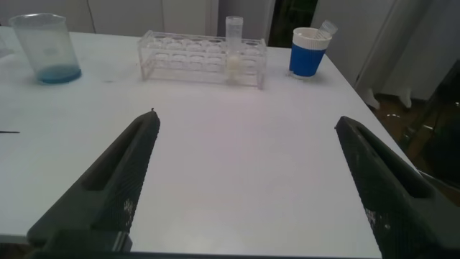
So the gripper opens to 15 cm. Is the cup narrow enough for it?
Yes.

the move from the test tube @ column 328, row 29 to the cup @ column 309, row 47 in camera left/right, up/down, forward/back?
Left: 4.2 cm; down: 4.1 cm; back: 1.1 cm.

